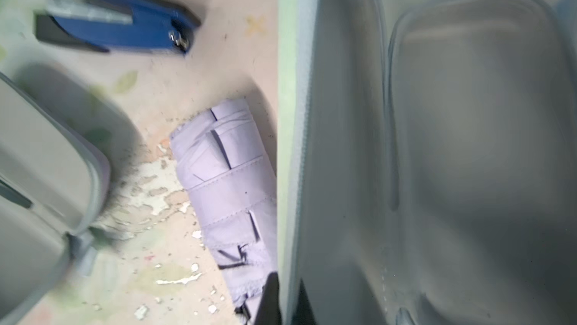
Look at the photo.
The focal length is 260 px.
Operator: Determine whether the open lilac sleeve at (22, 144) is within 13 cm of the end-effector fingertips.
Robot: No
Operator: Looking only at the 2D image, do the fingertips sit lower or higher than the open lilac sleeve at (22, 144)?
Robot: Lower
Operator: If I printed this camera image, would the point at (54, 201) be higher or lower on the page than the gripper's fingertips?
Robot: Higher
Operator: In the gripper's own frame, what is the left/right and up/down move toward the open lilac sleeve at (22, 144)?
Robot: 23.3 cm left, then 2.2 cm down
